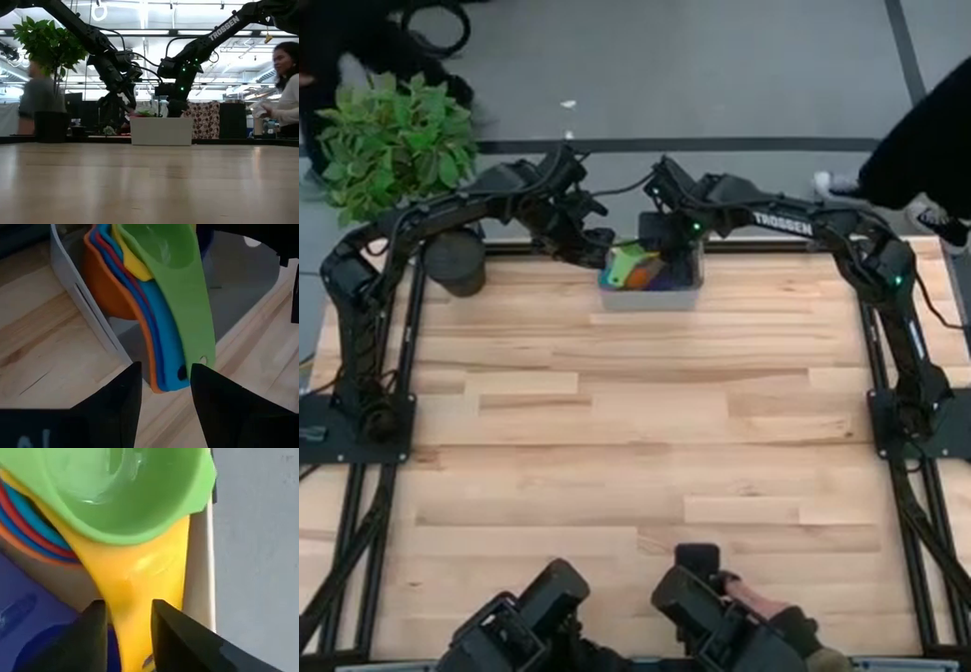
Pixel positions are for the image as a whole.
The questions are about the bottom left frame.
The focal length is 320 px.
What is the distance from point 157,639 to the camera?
0.101 meters

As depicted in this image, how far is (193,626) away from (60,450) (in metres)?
0.070

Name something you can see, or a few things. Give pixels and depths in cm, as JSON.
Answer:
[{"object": "yellow handle", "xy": [140, 599], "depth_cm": 11.4}]

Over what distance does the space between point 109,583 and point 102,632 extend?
0.021 m

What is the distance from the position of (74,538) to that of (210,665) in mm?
54

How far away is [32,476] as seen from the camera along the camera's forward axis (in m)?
0.080

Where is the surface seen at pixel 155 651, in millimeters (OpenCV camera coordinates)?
(1, 29, 104)

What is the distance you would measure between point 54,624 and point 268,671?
9.7 centimetres

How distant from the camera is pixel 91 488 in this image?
11.1 centimetres

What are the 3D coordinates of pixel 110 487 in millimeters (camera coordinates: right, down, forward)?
(-14, -26, 114)

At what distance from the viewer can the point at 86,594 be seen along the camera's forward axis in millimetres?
169

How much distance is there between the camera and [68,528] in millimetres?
96

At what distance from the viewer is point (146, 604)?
116 millimetres

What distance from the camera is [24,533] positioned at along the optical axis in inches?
4.23

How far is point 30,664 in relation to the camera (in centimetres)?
6.1
